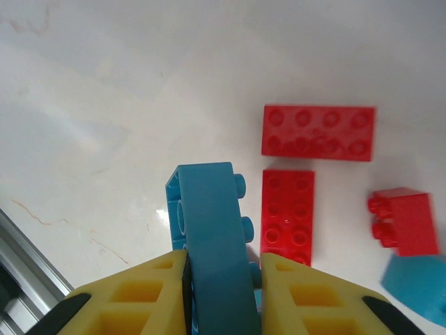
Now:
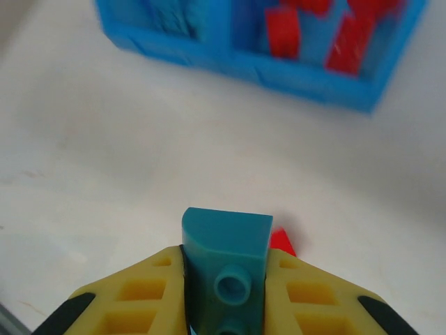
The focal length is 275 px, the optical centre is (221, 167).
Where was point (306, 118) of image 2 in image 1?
out of view
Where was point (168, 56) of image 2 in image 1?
out of view
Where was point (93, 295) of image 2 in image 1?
on the gripper
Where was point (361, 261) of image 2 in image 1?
out of view
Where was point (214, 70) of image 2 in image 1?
out of view
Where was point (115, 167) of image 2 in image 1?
[145, 37]
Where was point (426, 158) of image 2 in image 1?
out of view
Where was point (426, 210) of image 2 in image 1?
out of view
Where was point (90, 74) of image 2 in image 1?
out of view
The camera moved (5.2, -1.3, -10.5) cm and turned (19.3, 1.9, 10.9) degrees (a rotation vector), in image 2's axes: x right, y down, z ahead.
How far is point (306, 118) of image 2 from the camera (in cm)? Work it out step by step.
Same point in image 1: out of view, so can't triangulate
Depth by eye ≈ 28.9 cm
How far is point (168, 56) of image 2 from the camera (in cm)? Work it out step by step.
Same point in image 1: out of view, so can't triangulate
Depth by eye ≈ 30.8 cm
